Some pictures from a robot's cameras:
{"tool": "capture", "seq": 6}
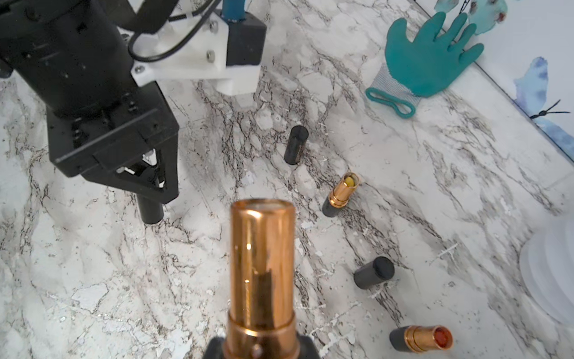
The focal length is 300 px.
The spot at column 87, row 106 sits 14.6 centimetres from the camera.
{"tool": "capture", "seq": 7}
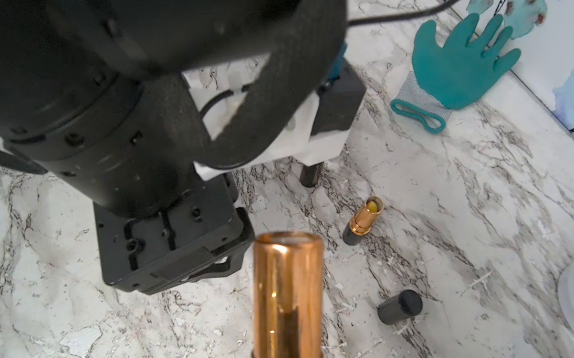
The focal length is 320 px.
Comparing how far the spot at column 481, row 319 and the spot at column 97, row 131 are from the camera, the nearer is the spot at column 97, row 131.
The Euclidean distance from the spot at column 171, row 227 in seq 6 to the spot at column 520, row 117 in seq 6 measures 49.1 centimetres.
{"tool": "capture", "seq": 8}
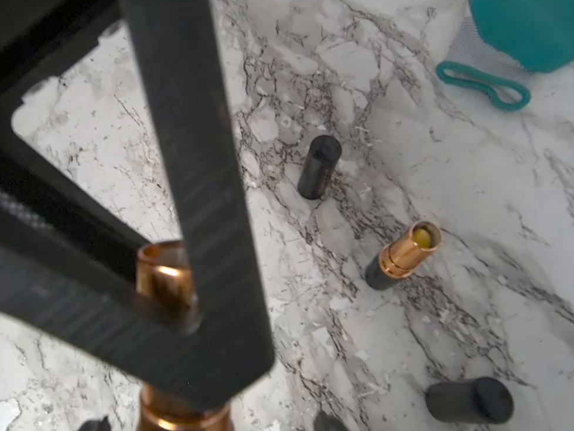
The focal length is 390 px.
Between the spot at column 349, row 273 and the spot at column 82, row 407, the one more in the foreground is the spot at column 82, row 407.
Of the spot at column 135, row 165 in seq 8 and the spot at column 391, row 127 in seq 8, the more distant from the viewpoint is the spot at column 391, row 127 in seq 8.
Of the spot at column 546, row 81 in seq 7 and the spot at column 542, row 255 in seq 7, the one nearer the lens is the spot at column 542, row 255 in seq 7.
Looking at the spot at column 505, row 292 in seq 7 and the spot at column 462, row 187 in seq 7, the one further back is the spot at column 462, row 187 in seq 7.
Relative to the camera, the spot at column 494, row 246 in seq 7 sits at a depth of 33.3 centimetres.
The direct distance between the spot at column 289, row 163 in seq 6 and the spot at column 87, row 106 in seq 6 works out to 23.8 centimetres.
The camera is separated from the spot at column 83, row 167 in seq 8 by 27.3 centimetres.
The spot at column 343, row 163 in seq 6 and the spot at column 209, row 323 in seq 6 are 22.4 centimetres apart.
